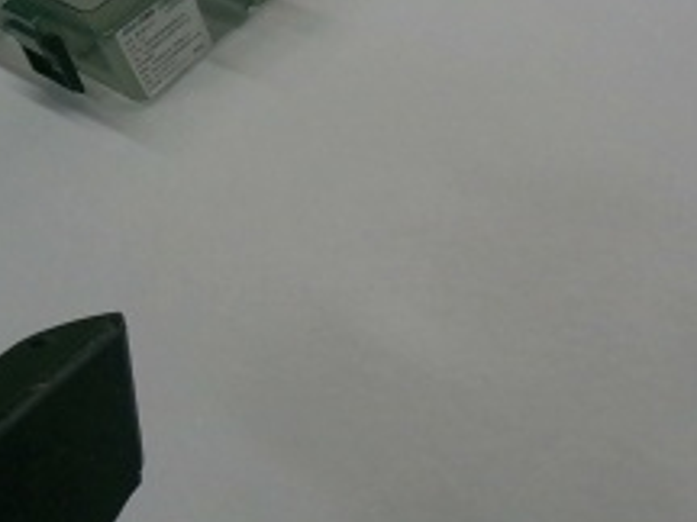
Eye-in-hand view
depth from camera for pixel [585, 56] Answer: About 0.253 m.
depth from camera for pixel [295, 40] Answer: About 0.286 m.
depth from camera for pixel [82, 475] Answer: About 0.079 m.
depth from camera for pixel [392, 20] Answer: About 0.283 m.
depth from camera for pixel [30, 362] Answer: About 0.080 m.
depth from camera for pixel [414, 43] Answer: About 0.272 m.
